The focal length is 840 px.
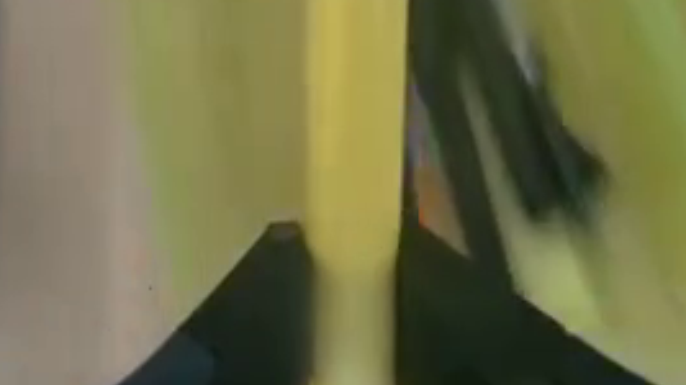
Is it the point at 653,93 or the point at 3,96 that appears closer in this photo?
the point at 653,93

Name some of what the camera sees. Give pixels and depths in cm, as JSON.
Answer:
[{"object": "yellow pen", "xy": [353, 8], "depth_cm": 8.8}]

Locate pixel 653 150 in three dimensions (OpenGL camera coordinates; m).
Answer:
(0.087, 0.012, -0.241)

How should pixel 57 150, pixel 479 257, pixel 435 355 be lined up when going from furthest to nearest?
pixel 57 150, pixel 479 257, pixel 435 355

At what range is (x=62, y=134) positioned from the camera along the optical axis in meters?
0.269

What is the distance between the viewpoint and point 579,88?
0.811ft

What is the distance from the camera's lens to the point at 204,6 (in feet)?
0.886

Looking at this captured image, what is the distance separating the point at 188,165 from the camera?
10.16 inches

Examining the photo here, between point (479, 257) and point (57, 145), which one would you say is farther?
point (57, 145)

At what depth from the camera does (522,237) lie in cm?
23.8

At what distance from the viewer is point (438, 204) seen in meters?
0.240

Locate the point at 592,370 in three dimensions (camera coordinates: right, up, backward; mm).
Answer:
(20, -14, -71)

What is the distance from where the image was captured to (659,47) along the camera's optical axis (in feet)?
0.818

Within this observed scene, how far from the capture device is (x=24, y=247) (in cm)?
26.1

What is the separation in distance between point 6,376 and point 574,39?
20.0 centimetres

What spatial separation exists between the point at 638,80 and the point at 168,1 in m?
0.150

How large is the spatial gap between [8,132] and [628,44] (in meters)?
0.199

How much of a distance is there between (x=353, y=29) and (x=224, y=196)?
170mm
